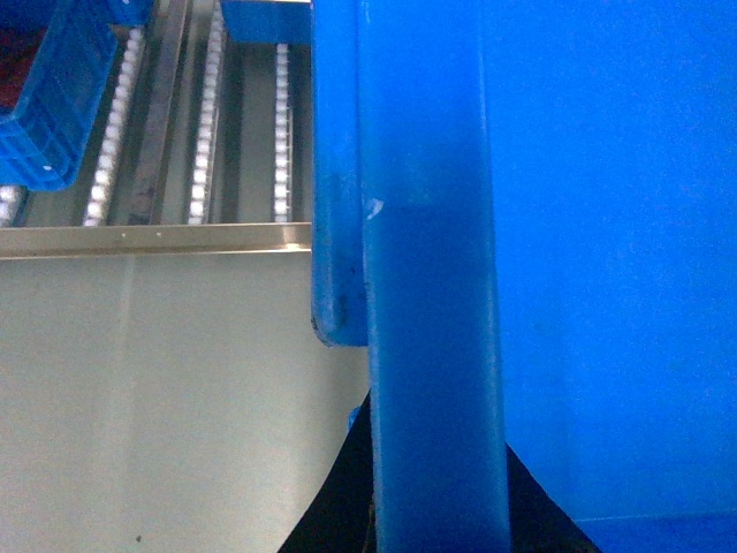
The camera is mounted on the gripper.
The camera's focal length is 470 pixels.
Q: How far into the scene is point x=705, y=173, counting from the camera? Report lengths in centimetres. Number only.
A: 23.0
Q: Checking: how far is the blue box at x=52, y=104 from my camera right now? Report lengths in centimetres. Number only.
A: 80.0
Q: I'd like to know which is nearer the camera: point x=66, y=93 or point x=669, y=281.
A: point x=669, y=281
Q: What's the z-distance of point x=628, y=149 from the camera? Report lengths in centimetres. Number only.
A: 22.8
